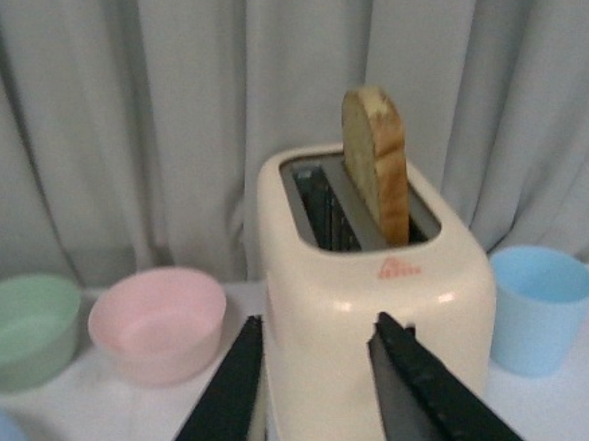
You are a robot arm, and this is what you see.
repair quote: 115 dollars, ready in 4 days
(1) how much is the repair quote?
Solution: the repair quote is 115 dollars.
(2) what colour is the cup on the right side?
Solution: the cup on the right is light blue.
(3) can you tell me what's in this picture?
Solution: a cream toaster with a slice of bread sticking out of it sits on a white surface, with a pink bowl, a green bowl and a blue cup around it, grey curtains behind and dark gripper fingers in front.
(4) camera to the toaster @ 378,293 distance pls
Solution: Its depth is about 284 mm.
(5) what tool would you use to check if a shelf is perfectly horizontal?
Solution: a spirit level
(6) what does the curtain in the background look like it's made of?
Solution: some kind of fabric
